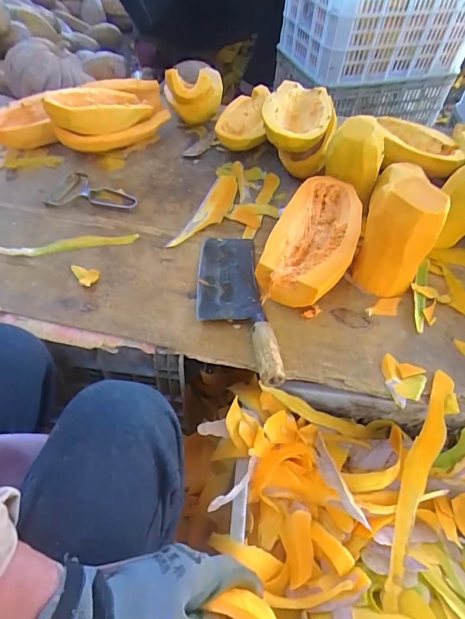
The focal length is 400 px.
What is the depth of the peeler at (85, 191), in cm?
66.5
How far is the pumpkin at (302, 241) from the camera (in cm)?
56.9
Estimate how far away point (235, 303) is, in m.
0.506
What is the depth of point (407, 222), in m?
0.484
